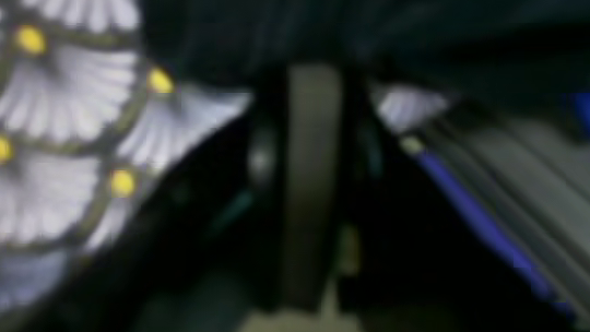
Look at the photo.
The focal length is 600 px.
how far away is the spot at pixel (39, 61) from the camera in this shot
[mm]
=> 125mm.
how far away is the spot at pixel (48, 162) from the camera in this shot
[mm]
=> 137mm.
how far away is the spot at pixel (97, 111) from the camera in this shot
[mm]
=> 134mm.
